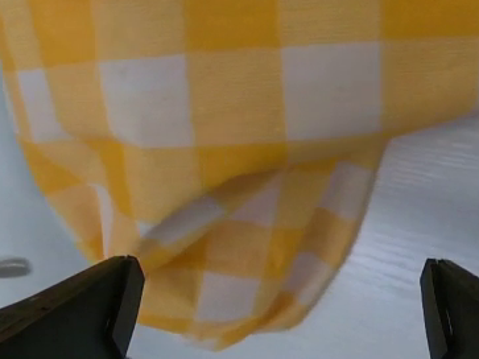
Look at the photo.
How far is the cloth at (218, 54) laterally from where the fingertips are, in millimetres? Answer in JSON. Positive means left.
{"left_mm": 17}
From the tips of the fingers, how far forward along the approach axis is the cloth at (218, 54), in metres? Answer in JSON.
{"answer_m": 0.040}
